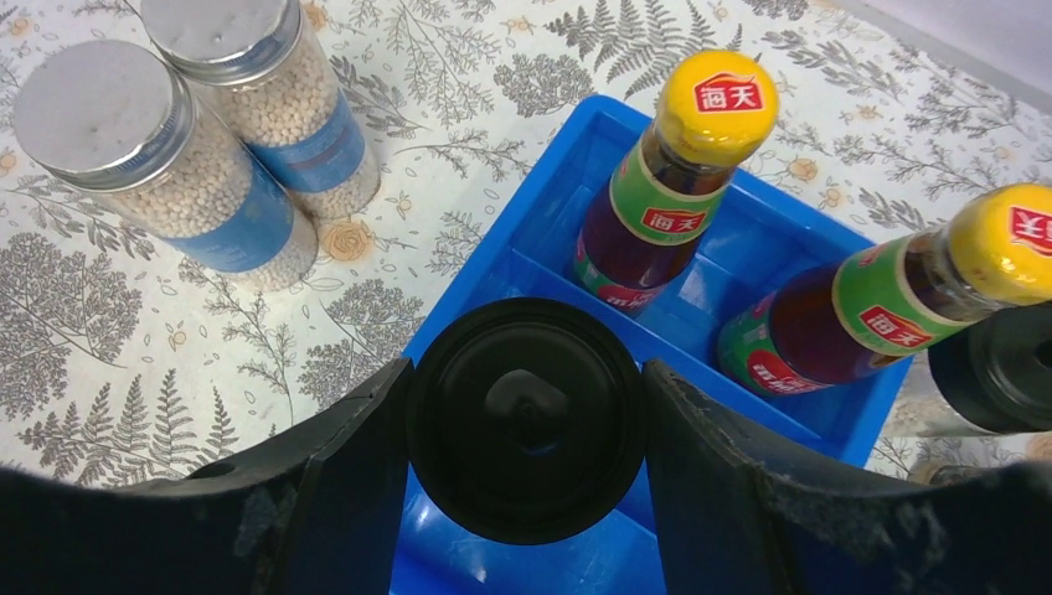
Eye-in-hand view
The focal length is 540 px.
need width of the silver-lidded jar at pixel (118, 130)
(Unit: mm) About 57 millimeters, judging by the image.
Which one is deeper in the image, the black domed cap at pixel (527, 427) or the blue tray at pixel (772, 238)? The blue tray is farther.
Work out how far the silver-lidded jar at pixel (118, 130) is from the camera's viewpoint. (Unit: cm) Roughly 19.1 centimeters.
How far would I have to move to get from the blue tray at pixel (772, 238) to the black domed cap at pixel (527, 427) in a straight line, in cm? approx 21.5 centimeters
